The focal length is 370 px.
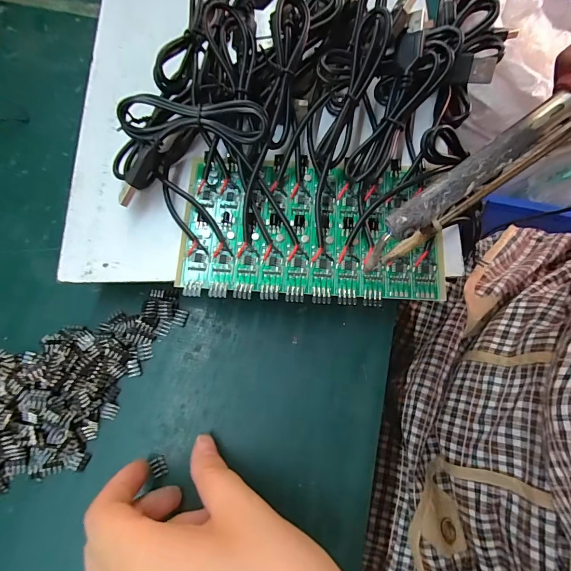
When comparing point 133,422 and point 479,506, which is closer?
point 133,422

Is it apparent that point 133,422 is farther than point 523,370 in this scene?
No

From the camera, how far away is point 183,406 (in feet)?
0.692

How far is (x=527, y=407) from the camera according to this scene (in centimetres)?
23.8

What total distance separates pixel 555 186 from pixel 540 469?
75.4 cm

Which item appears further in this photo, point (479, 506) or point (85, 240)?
point (479, 506)

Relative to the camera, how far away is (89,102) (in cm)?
22.9

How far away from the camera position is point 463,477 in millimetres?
257

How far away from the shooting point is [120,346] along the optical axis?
213mm

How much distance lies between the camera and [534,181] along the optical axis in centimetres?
78.6

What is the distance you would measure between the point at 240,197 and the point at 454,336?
20.5cm

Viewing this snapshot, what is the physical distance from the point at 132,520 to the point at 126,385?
0.085m

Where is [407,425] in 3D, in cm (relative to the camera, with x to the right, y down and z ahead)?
(9.4, 10.8, 28.2)

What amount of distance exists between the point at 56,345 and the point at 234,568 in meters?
0.159

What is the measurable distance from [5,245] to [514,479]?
0.361m

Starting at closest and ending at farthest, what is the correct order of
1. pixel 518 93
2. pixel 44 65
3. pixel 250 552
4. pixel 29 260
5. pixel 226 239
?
pixel 250 552, pixel 226 239, pixel 29 260, pixel 44 65, pixel 518 93

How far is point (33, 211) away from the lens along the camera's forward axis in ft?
0.810

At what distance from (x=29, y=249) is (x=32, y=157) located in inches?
2.71

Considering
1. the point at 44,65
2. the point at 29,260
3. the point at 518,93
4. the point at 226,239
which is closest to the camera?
the point at 226,239

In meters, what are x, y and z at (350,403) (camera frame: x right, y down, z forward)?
(0.037, 0.068, 0.210)

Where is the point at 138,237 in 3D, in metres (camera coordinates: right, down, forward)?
(-0.082, -0.027, 0.204)

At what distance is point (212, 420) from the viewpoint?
20.8cm

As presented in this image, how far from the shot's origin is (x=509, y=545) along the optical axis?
0.231 m
